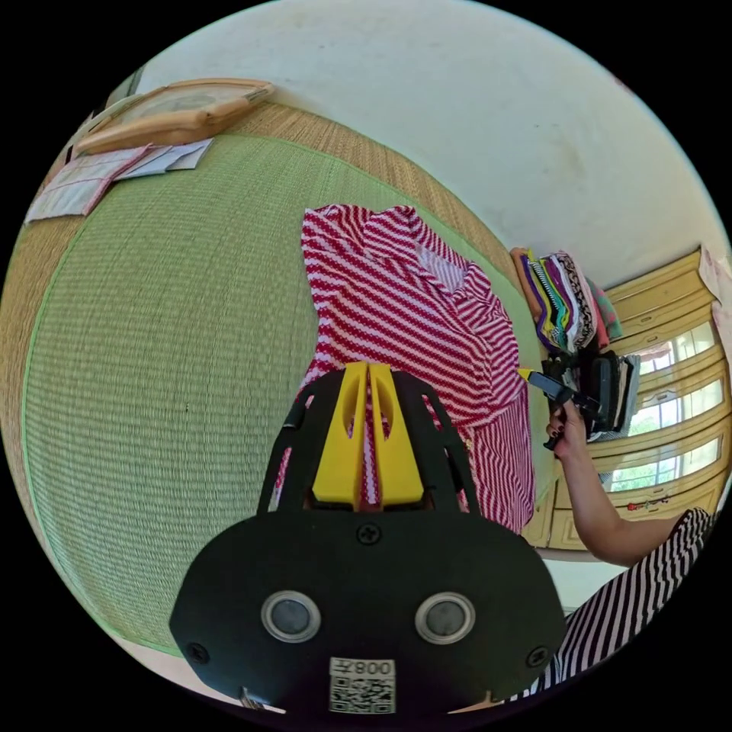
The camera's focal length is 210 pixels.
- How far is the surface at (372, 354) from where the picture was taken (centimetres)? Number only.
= 24.8
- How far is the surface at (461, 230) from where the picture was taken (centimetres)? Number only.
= 53.8
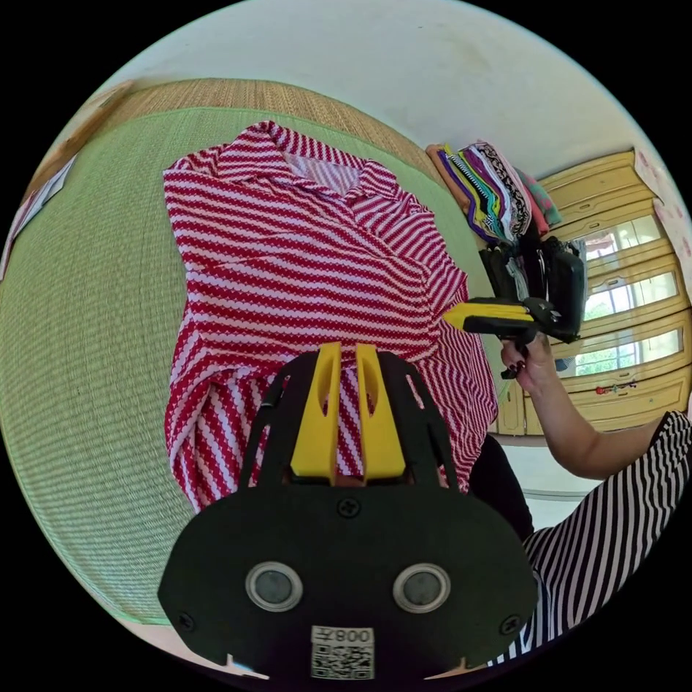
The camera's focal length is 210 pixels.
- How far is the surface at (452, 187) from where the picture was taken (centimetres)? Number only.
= 66.2
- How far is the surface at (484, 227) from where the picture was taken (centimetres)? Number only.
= 69.1
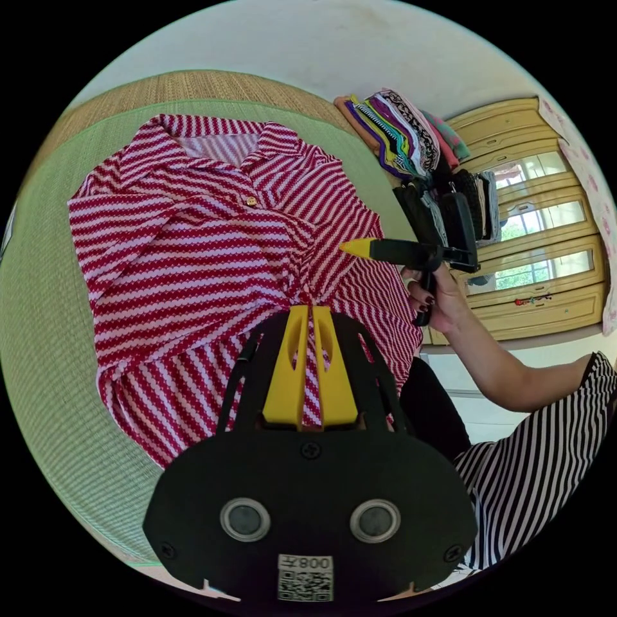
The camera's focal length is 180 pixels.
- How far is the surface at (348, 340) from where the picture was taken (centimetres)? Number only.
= 9.4
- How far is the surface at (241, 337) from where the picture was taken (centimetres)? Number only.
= 21.0
